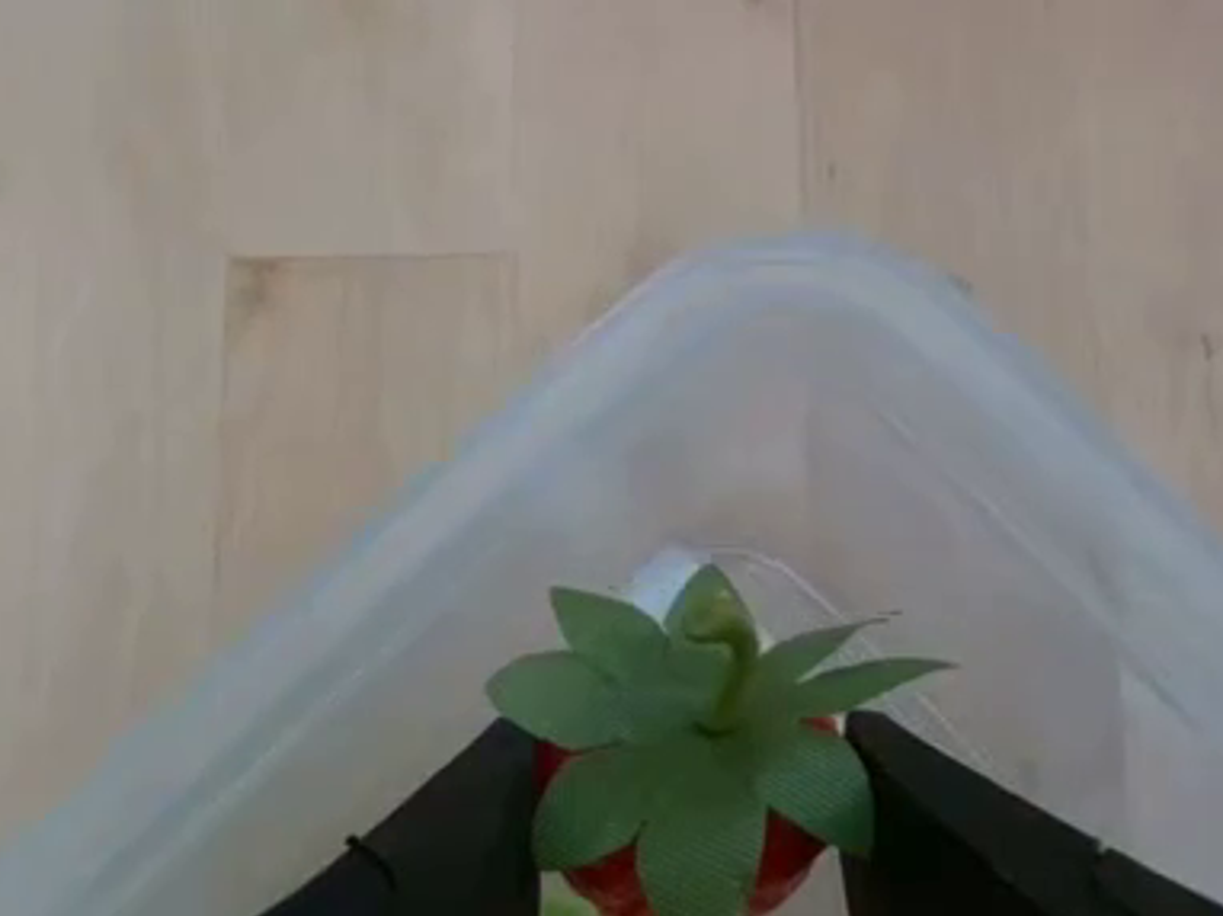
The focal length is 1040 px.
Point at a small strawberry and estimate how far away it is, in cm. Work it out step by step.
Location: (699, 770)
Edge pixels: (492, 684), (872, 838)
Apparent size = √((872 - 492)² + (838 - 684)²) = 410 px
True size ≈ 3.7 cm
Distance = focal length × true size / apparent size = 1040 × 3.7 / 410 = 9.4 cm
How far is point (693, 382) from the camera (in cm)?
16.6
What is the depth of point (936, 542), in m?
0.162
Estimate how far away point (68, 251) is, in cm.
16.9
